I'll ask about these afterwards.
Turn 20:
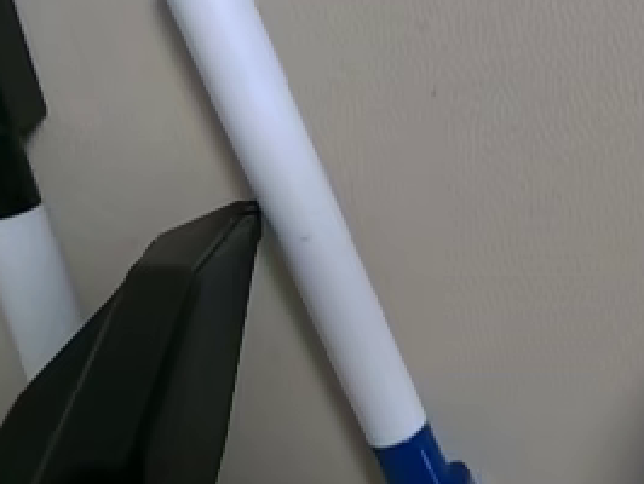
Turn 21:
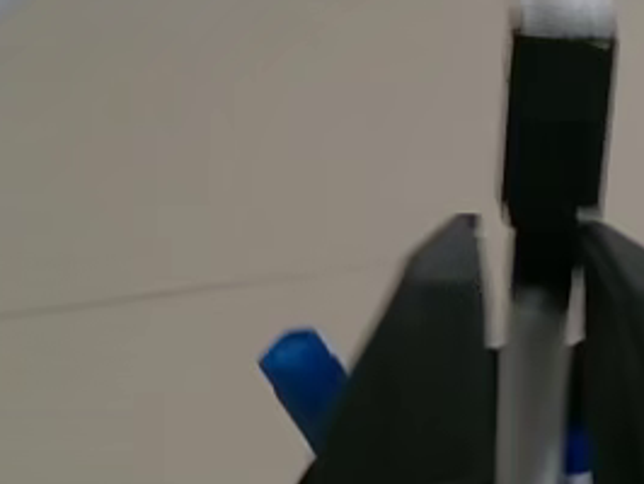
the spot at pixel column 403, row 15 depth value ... 23.9 inches.
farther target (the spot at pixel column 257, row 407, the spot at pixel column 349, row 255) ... The spot at pixel column 349, row 255.
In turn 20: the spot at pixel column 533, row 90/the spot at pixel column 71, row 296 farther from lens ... The spot at pixel column 71, row 296.
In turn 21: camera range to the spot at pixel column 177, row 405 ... 14.2 inches.
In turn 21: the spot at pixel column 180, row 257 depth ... 17.4 inches.
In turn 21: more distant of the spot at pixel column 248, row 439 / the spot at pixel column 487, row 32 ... The spot at pixel column 487, row 32.
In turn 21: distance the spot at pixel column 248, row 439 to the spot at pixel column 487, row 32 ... 12.4 inches.
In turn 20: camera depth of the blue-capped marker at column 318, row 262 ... 5.9 inches.
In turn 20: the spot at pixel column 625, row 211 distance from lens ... 5.8 inches.
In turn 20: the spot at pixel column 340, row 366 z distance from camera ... 6.2 inches.
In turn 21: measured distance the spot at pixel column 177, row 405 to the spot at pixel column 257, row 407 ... 1.2 inches.
